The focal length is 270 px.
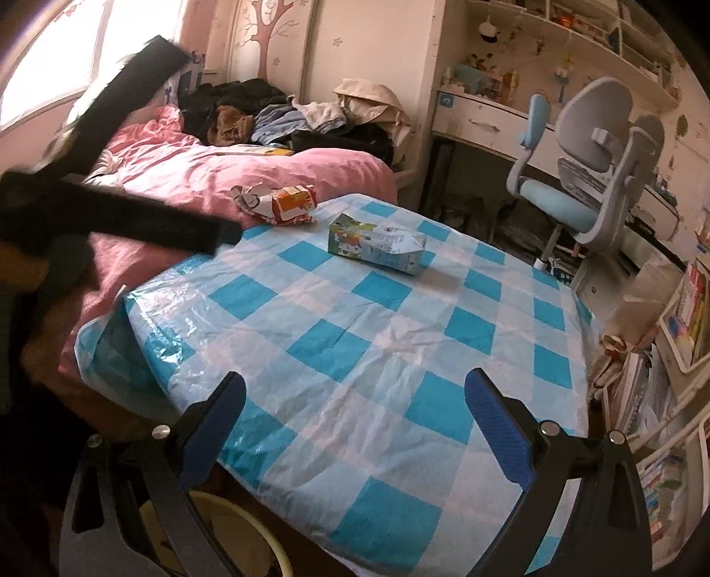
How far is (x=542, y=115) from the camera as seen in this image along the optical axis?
486 millimetres

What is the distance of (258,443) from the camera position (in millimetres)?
156

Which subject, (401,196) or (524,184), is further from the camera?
(401,196)

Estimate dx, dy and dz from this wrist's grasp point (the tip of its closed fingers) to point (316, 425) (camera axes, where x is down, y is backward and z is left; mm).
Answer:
(53, -46, 28)

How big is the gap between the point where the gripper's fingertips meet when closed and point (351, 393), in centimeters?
8.2

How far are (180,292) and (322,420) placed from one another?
20.5 cm

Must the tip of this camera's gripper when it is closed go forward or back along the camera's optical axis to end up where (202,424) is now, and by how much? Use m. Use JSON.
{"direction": "back", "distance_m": 0.058}

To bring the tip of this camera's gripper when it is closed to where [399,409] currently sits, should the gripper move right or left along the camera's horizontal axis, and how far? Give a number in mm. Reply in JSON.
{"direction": "right", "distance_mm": 32}

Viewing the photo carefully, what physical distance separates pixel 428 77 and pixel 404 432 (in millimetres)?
1144

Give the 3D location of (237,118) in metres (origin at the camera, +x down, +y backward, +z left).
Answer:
(-0.777, -0.911, 0.508)

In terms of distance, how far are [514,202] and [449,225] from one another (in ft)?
1.409

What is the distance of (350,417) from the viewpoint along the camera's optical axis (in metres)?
0.185

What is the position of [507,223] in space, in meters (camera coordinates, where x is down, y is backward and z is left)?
(-0.395, -1.252, -0.810)

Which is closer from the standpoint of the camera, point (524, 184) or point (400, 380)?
point (400, 380)

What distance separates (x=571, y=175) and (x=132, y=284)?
96.5 cm

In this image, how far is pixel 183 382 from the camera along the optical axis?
178mm

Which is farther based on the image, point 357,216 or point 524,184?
point 524,184

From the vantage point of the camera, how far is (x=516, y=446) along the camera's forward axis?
65 mm

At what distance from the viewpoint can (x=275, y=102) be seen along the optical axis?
93.4 cm

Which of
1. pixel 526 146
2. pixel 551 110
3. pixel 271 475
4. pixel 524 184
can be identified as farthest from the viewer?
pixel 551 110

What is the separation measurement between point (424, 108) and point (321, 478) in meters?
1.149

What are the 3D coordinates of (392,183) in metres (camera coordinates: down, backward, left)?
(-0.318, -0.710, -0.105)

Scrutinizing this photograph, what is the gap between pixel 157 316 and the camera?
221 millimetres

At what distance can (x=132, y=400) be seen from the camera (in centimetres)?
21.9

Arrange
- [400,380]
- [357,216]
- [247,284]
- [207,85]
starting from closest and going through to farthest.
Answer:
[400,380] < [247,284] < [357,216] < [207,85]

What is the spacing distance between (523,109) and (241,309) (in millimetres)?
1643

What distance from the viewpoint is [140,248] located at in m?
0.261
